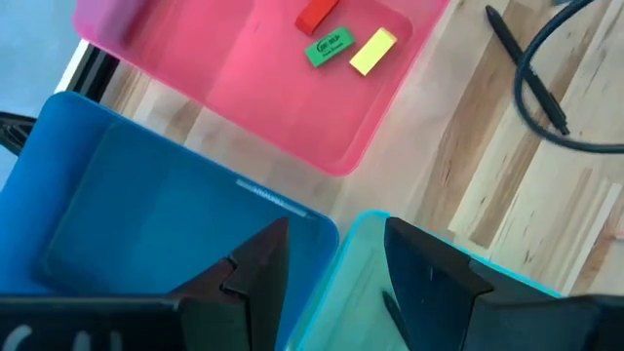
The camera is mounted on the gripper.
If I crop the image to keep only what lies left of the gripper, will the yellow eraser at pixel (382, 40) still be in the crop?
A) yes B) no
B
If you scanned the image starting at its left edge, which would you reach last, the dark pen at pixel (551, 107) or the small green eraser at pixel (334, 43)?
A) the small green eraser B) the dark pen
B
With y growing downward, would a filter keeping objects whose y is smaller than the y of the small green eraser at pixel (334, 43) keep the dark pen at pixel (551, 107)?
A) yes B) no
B
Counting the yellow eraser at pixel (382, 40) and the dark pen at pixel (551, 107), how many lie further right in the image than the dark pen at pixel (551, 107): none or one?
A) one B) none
B
